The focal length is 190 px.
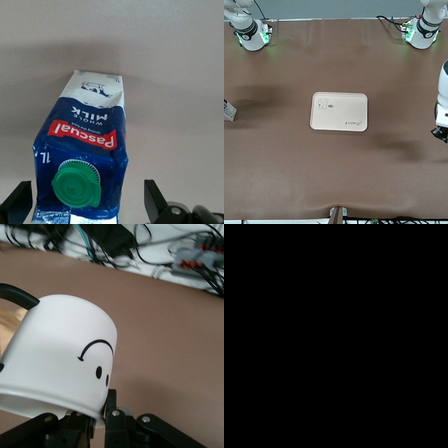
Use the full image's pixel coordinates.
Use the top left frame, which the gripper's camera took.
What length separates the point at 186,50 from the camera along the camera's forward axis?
28.8 cm

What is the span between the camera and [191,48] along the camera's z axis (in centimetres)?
28.7

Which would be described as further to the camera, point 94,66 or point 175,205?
point 94,66

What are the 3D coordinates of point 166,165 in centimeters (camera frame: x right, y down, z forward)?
(10.5, 10.4, 37.7)

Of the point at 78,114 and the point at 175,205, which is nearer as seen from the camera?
the point at 175,205

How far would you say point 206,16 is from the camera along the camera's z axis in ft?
0.886

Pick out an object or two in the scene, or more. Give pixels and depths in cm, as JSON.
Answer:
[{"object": "carton", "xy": [82, 158], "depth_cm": 13.1}]

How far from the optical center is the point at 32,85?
0.993 ft

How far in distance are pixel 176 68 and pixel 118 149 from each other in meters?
0.205

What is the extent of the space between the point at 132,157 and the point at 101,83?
0.179 m

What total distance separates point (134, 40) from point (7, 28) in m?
0.184

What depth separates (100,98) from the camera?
216mm

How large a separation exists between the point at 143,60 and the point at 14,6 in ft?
0.650

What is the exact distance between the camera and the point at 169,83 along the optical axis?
30.8 centimetres

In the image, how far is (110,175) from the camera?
0.432ft

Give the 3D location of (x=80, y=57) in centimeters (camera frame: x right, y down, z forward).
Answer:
(-4.8, -8.3, 28.7)

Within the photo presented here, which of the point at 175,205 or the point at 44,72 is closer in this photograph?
the point at 175,205

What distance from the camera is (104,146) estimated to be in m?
0.145
